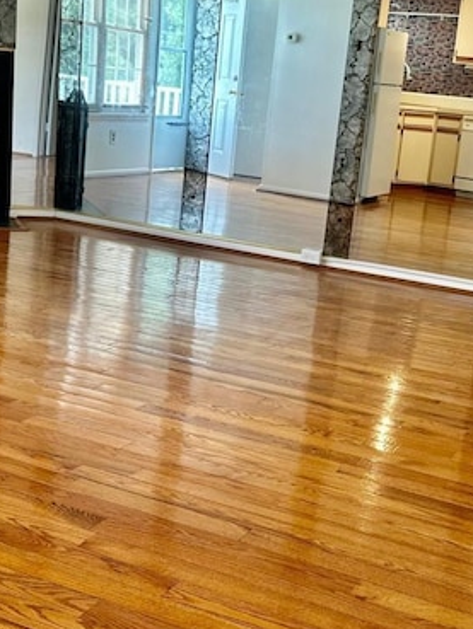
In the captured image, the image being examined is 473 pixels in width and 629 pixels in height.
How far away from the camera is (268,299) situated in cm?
500

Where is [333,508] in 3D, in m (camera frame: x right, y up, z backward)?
(0.26, -0.53, -2.59)

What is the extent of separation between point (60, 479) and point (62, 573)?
504mm

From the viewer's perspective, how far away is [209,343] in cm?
406

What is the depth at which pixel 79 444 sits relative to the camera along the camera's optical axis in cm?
286

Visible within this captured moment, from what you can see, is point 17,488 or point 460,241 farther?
point 460,241

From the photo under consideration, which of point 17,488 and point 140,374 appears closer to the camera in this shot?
point 17,488

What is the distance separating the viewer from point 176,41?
634 cm

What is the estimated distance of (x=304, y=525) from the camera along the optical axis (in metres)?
2.48

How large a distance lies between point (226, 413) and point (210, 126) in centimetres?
345

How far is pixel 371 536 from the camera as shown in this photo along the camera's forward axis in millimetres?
2463

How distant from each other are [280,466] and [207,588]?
754mm

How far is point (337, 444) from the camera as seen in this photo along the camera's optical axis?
305cm

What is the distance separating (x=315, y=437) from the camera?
3.10m

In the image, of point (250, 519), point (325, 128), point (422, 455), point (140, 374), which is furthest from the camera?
point (325, 128)

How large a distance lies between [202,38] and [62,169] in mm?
1378

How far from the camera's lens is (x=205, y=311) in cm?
462

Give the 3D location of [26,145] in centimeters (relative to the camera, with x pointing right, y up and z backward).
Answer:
(-152, 123, -692)

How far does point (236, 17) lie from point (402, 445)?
4062 mm

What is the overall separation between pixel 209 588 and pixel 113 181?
4859 mm

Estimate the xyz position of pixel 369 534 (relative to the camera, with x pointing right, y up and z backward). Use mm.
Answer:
(343, -568, -2471)

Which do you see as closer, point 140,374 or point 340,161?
point 140,374

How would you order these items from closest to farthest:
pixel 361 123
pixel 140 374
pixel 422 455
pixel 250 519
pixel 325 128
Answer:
1. pixel 250 519
2. pixel 422 455
3. pixel 140 374
4. pixel 361 123
5. pixel 325 128
